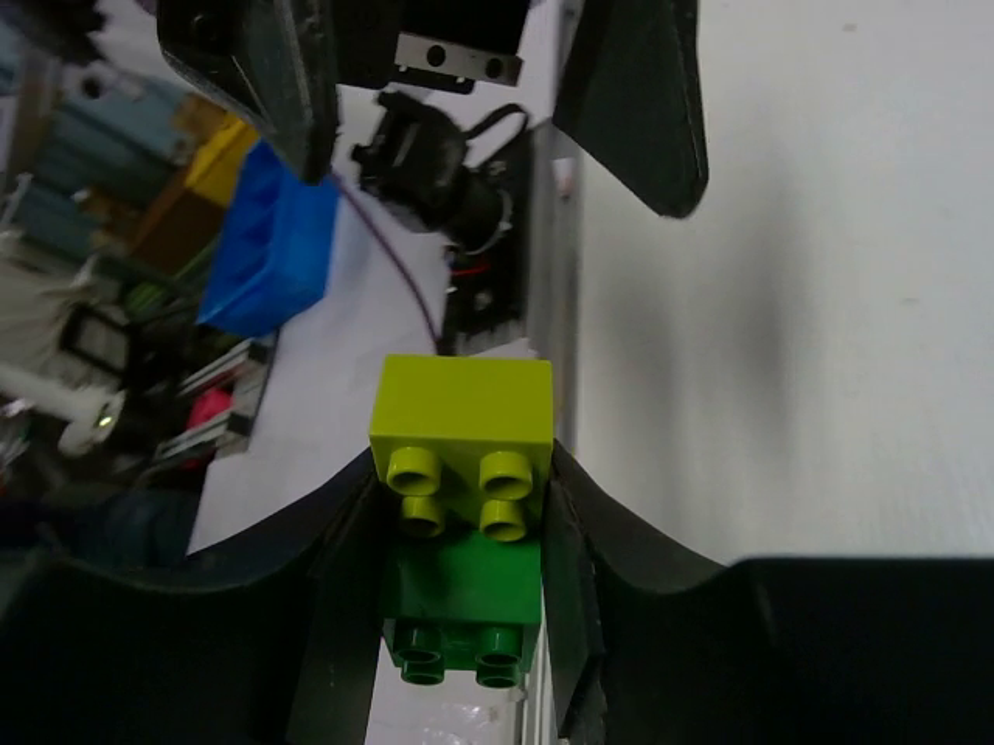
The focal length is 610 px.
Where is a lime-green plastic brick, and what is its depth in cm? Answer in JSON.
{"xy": [460, 427], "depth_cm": 10.3}
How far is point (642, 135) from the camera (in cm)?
15.8
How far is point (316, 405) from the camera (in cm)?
71.0
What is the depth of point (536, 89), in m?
0.615
